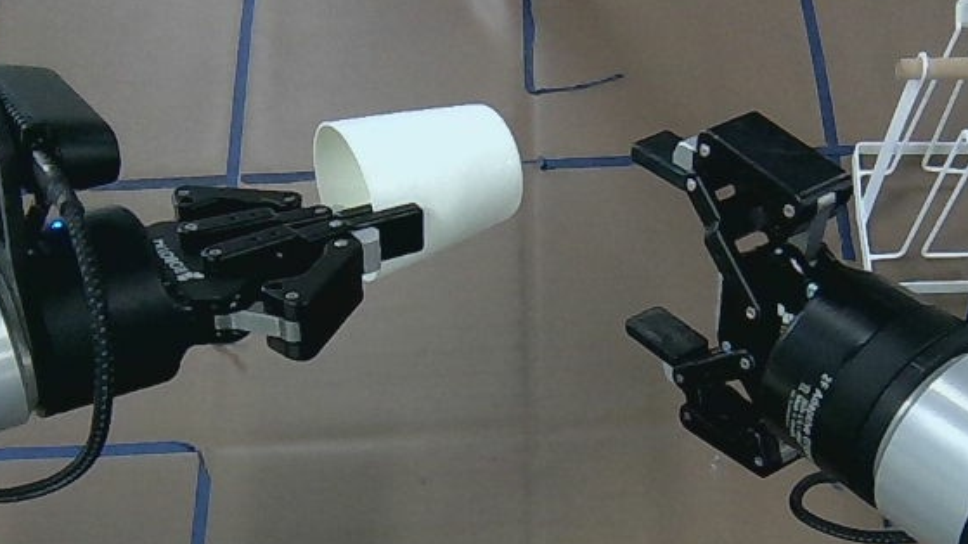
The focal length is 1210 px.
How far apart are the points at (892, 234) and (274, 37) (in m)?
0.55
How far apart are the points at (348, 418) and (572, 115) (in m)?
0.32
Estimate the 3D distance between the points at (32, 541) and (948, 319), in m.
0.67
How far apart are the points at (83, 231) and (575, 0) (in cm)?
69.8
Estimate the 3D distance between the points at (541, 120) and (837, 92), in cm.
24.4
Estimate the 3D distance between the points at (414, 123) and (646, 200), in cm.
40.7
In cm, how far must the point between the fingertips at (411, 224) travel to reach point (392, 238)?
2.3
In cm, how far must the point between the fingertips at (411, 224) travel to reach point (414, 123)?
5.8
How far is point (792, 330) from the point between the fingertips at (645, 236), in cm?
12.5
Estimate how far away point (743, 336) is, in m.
0.50
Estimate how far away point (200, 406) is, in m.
0.91
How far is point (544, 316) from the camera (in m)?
0.93
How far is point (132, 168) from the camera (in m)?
1.00
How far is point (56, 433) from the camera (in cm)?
90.8
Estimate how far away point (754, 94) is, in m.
1.00
